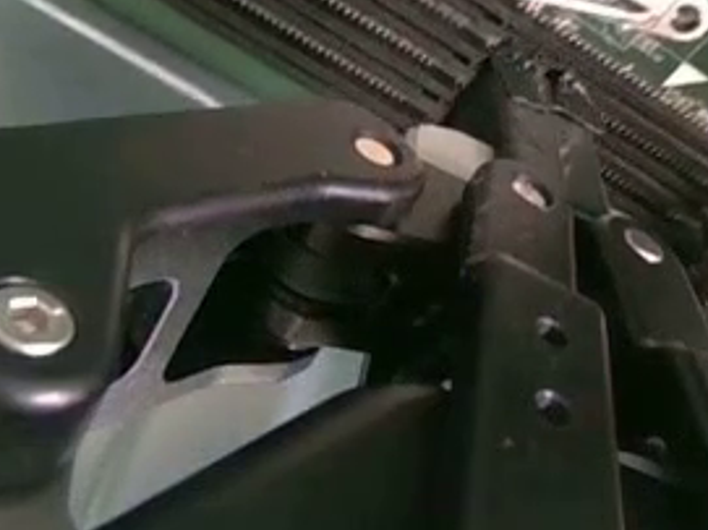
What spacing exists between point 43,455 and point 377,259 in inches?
1.84

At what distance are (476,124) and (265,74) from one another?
6.9 centimetres

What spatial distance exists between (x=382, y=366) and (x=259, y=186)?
0.026 meters

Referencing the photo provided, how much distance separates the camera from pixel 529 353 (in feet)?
0.287

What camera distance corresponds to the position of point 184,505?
7.0cm

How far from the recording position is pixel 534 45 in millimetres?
188

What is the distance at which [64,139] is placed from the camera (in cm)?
9.0

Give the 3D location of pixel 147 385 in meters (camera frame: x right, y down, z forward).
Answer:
(-0.019, 0.011, 0.098)

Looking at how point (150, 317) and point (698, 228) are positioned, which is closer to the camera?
point (150, 317)

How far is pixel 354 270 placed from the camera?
0.361 feet

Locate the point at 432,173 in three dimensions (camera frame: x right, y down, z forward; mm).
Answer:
(9, -11, 121)

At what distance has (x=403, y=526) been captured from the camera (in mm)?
75

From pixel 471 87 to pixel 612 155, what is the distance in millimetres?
61

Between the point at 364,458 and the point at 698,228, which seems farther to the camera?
the point at 698,228

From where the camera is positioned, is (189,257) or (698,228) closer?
(189,257)

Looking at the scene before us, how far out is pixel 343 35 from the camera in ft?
0.634

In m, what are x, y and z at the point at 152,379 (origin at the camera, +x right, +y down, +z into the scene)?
(-0.018, 0.010, 0.098)

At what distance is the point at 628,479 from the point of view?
0.295ft

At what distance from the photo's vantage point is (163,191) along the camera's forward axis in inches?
3.53

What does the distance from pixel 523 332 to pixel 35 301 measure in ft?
0.131

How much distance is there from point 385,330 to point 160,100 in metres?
0.098
